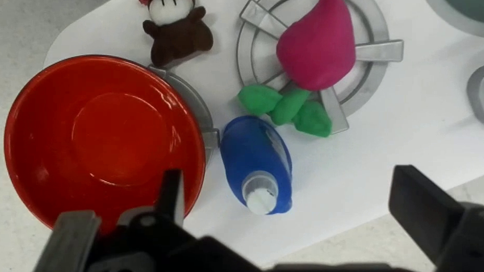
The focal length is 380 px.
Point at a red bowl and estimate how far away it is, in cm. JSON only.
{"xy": [105, 136], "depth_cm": 35.5}
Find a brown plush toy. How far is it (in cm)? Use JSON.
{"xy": [178, 31], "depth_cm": 32.0}
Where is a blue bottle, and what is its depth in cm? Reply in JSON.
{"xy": [254, 153], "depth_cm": 28.7}
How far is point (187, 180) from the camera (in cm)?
32.0
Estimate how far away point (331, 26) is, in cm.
28.5
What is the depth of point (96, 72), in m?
0.30
